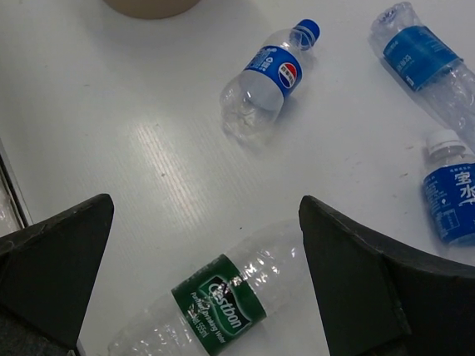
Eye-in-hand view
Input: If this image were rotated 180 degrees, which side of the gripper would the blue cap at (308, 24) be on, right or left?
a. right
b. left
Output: b
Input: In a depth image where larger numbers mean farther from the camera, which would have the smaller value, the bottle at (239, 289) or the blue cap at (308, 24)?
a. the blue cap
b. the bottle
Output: b
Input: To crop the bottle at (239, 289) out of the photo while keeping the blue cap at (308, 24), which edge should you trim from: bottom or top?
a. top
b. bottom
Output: b
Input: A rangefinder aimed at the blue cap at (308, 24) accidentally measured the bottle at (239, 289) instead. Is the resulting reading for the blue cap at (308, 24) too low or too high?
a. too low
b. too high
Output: a
